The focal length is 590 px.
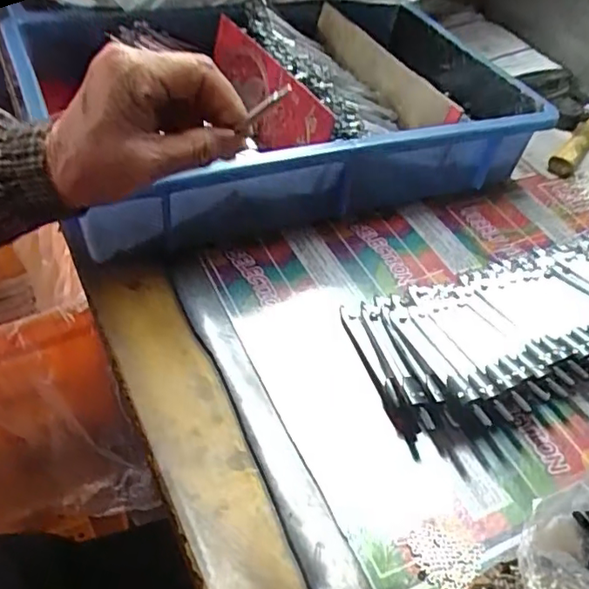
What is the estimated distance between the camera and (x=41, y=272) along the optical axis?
0.74m

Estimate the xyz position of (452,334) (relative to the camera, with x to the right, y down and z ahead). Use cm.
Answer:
(10.8, 2.7, 40.0)

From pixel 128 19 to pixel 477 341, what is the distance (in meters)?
0.45

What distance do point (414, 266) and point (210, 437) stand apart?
0.23 meters

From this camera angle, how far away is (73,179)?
31.3 cm

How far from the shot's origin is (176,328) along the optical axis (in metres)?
0.41

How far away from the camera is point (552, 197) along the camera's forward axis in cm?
55.8

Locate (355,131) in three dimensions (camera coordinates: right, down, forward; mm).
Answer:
(48, -130, 474)

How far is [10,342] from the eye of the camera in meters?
0.54

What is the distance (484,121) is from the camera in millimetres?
493

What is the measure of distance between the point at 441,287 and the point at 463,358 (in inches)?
3.59

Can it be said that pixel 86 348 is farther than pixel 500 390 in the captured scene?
Yes

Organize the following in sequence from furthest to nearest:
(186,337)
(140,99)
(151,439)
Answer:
(186,337)
(151,439)
(140,99)

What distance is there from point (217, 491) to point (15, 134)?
220mm

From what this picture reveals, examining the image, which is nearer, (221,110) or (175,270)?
(221,110)

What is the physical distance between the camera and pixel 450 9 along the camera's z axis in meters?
0.77

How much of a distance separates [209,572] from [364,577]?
7.9cm

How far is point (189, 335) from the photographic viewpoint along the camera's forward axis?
1.337 ft

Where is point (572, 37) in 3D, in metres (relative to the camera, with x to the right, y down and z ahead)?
(0.381, -0.353, 0.818)

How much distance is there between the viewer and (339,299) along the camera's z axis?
0.44 m

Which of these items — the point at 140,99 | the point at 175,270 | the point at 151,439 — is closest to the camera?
the point at 140,99

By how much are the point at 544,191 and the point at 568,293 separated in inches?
6.62

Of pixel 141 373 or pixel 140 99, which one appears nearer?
pixel 140 99
